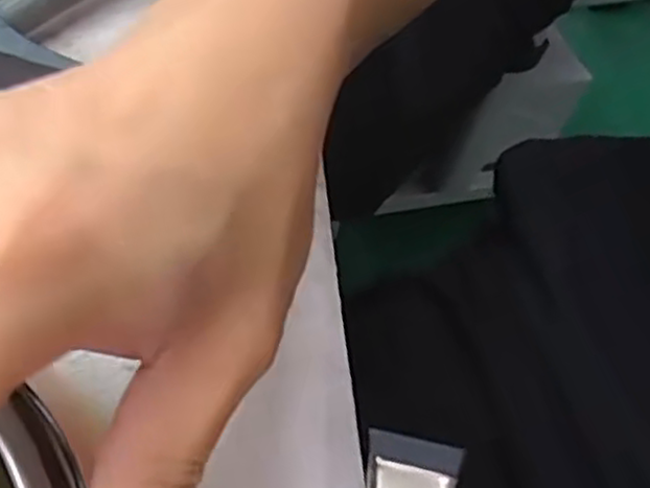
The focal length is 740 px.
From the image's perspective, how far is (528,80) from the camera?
3.362 ft

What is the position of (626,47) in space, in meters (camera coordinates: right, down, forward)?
(0.606, -0.413, 1.637)

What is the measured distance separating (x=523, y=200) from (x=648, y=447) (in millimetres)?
144

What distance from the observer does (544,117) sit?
1099 mm

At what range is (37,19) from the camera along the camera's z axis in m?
0.30

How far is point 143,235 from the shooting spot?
0.14m

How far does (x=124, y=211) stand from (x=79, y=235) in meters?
0.01

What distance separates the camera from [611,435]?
1.156 feet

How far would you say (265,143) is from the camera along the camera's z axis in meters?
0.16

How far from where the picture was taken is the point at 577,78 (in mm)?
1061

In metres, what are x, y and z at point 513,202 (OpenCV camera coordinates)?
(0.101, -0.025, 0.440)

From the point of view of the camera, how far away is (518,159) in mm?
458

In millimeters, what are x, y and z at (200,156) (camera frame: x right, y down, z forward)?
(-27, -19, 152)

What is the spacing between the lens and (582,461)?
1.148ft
